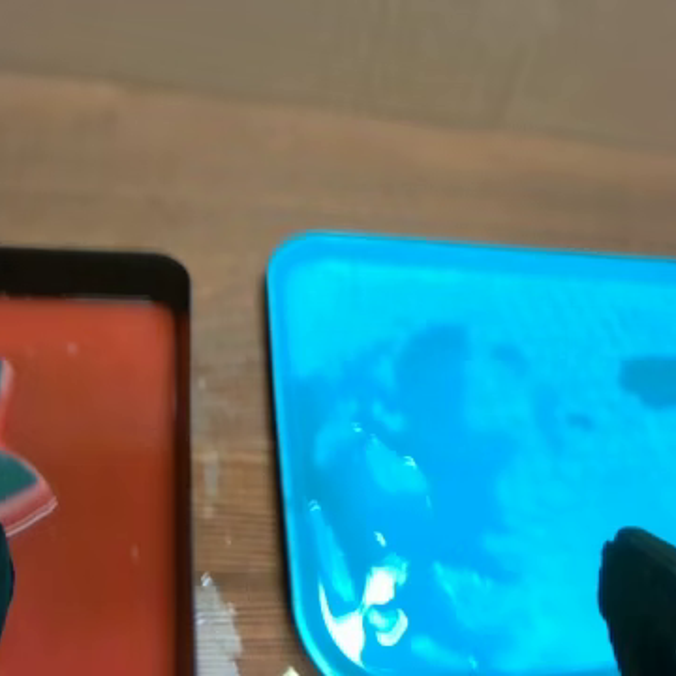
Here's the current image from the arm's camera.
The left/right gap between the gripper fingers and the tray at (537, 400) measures 0.148 m to the right.
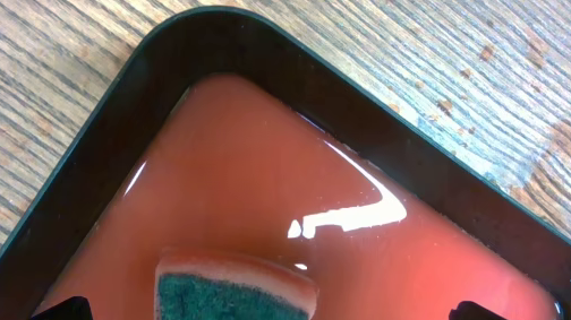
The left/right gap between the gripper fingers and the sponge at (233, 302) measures 0.010 m to the left.
